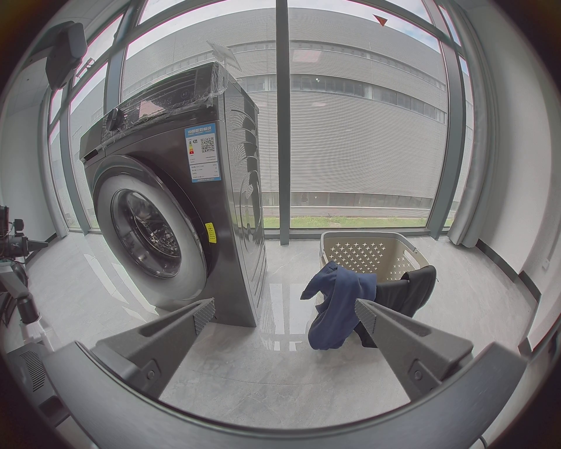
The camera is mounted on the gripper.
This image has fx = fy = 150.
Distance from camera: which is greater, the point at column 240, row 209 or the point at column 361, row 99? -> The point at column 361, row 99.
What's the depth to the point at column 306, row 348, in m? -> 0.482m.
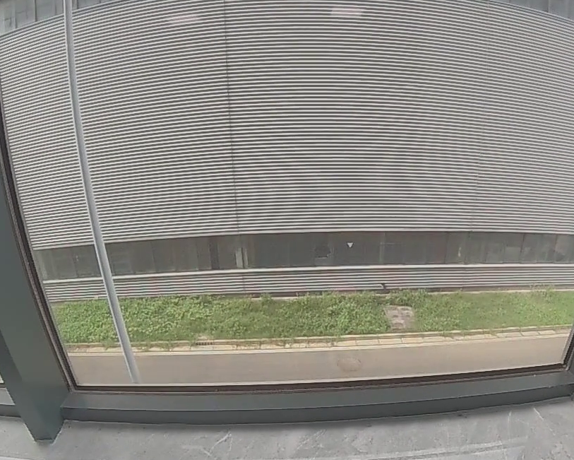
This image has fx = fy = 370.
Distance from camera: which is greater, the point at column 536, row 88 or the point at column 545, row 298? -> The point at column 545, row 298.
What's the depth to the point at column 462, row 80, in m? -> 0.685m.
